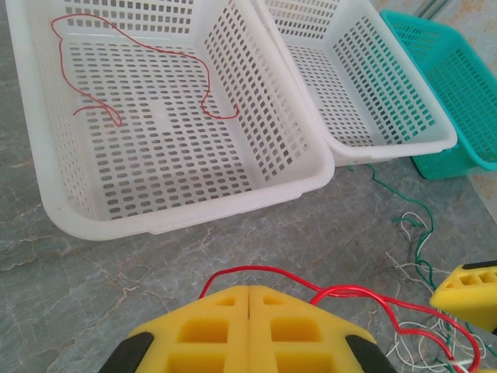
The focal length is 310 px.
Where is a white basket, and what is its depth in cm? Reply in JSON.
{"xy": [175, 169], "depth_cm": 36.1}
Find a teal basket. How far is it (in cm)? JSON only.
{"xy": [463, 83], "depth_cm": 65.8}
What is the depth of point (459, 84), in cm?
66.4
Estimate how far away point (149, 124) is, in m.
0.374
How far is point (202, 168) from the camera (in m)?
0.376
